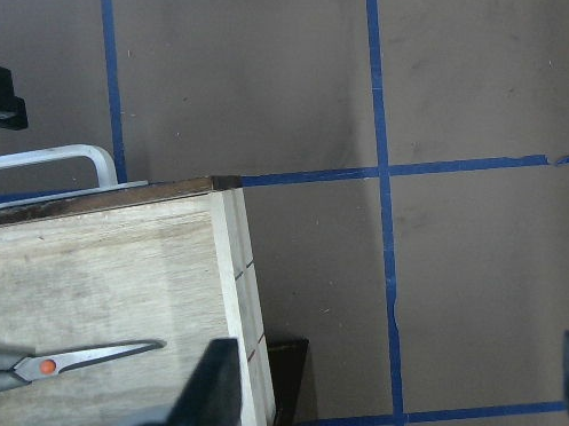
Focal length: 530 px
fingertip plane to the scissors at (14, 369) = 20 centimetres
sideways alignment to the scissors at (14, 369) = Left by 26 centimetres
